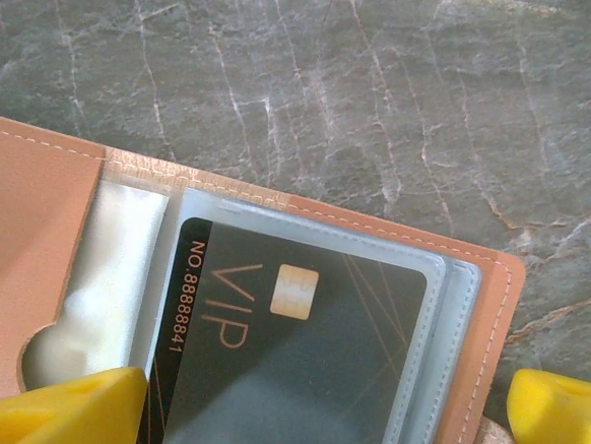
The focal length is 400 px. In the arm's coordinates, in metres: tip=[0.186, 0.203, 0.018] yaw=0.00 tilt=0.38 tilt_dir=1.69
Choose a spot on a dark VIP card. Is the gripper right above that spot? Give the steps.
Dark VIP card: at (305, 376)
Going straight down, the gripper lands at: (330, 387)
Offset right in the image ≈ -0.006 m
Offset up in the image ≈ 0.003 m
Image right, in the arm's axes = (cos(yaw), sin(yaw)) = (cos(0.00), sin(0.00)) = (1.000, 0.000)
Image up, in the arm's axes = (-sin(yaw), cos(yaw)) = (0.000, 1.000)
Move = offset right × image right + offset up × image up = -0.006 × (1.000, 0.000) + 0.003 × (0.000, 1.000) = (-0.006, 0.003) m
New position = tip + move = (0.186, 0.203) + (-0.006, 0.003) = (0.180, 0.206) m
Distance to move = √((-0.006)² + 0.003²) = 0.007 m
Lined up (within 0.02 m)? 0.007 < 0.02, so yes
